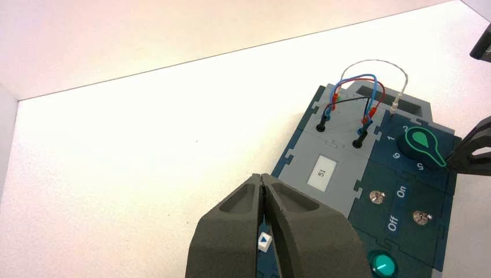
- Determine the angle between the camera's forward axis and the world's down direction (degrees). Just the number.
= 31
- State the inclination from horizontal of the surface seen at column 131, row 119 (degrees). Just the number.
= 0
